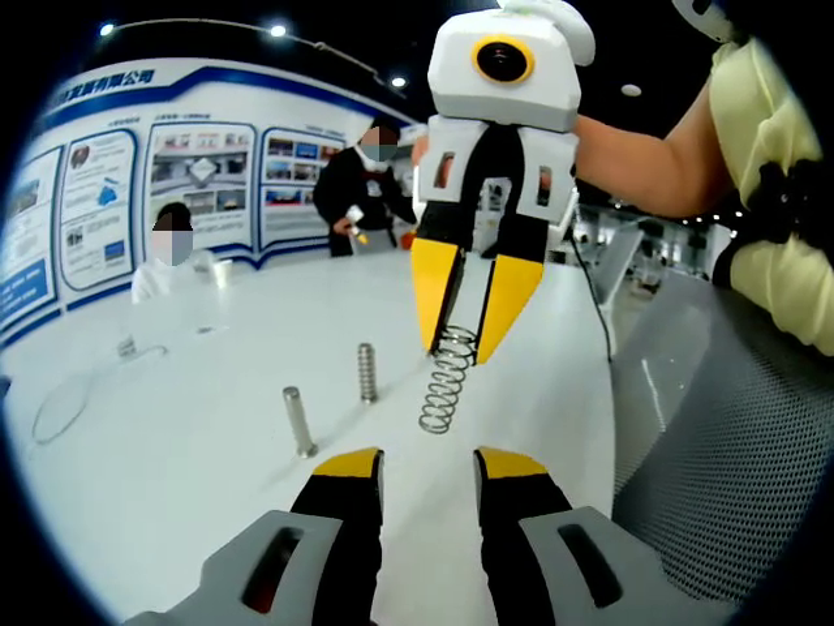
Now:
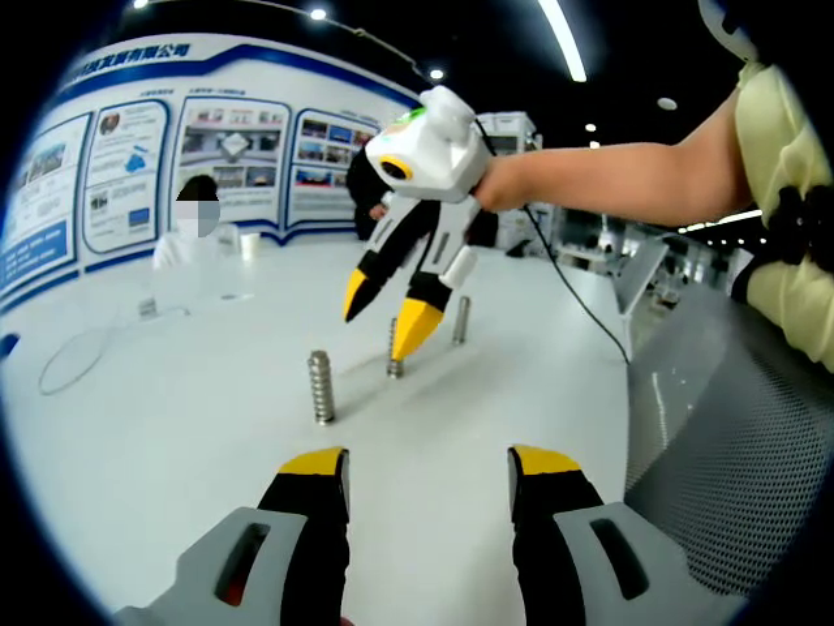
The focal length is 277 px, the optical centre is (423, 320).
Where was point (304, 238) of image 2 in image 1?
[277, 259]
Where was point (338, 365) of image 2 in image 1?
[313, 394]
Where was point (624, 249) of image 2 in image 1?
[600, 238]
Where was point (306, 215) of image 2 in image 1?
[279, 235]
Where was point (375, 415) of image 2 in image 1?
[353, 443]
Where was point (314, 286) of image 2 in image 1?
[288, 310]
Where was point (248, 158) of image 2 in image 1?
[217, 182]
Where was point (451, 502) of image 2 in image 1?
[435, 527]
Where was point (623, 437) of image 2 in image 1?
[611, 437]
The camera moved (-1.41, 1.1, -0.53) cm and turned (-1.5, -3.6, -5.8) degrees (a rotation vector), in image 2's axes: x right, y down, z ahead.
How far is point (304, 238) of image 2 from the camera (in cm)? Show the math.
Same point in image 1: (277, 259)
Lens distortion: too large to triangulate
Estimated depth ≈ 224.7 cm
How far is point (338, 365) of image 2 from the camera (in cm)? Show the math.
Same point in image 1: (313, 394)
Lens distortion: too large to triangulate
Estimated depth ≈ 27.1 cm
